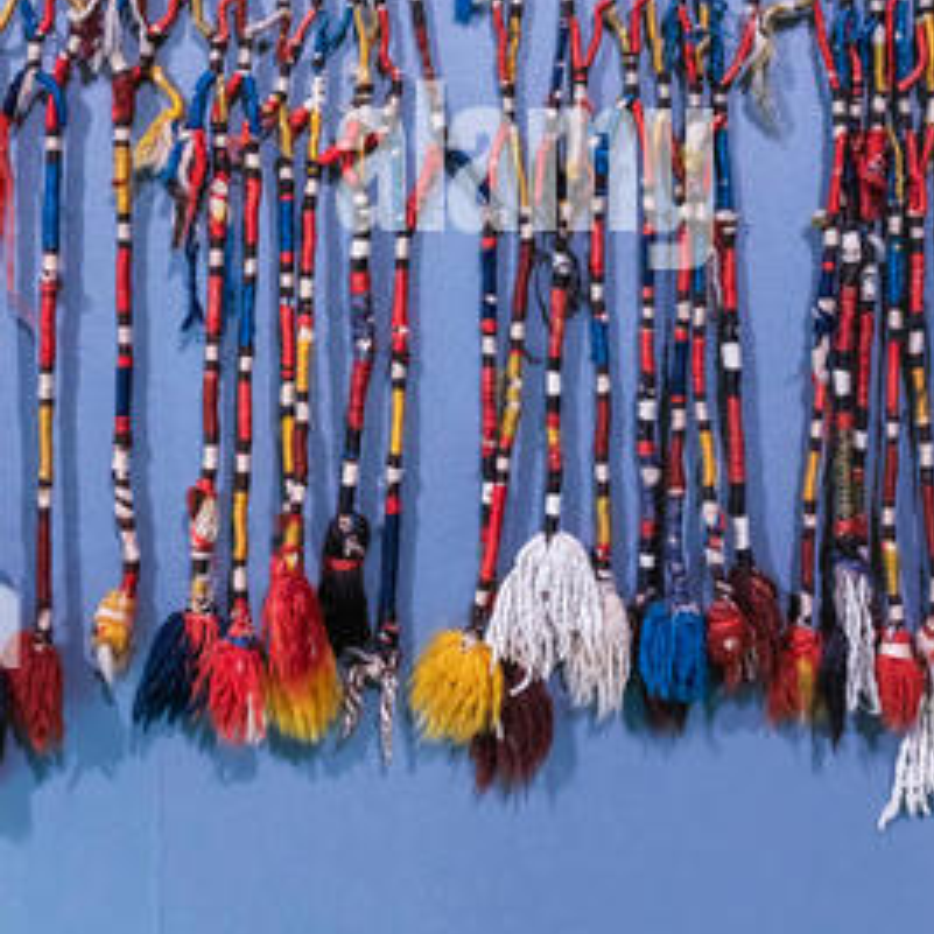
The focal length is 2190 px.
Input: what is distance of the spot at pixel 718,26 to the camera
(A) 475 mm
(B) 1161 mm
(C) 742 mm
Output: B
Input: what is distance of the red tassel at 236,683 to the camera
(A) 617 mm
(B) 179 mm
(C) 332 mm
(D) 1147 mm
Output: D
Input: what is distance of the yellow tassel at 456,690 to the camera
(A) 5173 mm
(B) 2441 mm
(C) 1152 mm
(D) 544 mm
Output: C
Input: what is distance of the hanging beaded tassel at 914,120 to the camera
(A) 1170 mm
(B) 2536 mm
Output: A
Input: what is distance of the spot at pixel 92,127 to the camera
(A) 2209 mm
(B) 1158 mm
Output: B
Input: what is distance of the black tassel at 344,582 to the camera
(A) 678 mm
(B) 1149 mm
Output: B
